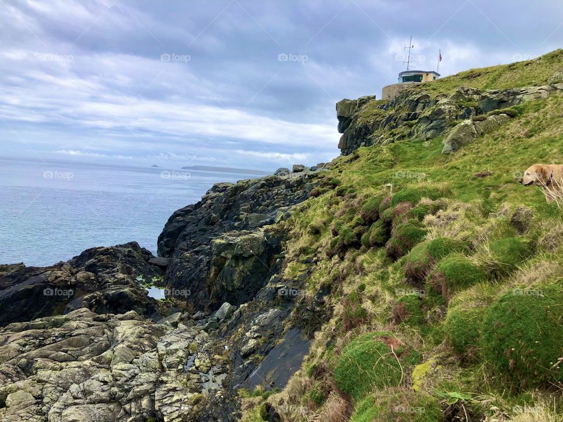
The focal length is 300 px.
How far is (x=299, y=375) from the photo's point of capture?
42.7 ft

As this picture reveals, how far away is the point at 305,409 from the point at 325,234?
669 inches

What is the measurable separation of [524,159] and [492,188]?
6261 mm

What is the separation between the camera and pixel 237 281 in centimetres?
3238

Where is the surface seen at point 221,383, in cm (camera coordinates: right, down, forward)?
(-379, 1085, 1869)

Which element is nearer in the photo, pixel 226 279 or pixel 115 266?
pixel 226 279

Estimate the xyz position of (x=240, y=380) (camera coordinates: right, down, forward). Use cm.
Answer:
(-250, 1028, 1795)

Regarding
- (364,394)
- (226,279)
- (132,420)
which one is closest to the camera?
(364,394)

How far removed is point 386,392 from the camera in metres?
6.86

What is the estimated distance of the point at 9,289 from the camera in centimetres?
4378

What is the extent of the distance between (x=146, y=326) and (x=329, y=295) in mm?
17910

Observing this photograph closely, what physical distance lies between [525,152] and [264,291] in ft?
77.2

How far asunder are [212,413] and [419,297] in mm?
13200

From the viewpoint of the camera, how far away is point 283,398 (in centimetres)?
1226

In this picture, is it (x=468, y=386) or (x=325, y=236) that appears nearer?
(x=468, y=386)

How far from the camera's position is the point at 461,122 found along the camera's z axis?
113ft

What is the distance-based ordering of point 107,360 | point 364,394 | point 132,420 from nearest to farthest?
point 364,394, point 132,420, point 107,360

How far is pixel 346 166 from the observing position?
4825cm

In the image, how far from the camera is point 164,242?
72188mm

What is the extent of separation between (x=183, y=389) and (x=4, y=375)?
13.7 meters

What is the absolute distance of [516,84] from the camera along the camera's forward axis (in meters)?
46.3

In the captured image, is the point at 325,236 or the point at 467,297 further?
the point at 325,236

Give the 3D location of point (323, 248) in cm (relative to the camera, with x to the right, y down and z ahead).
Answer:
(335, 302, 2369)
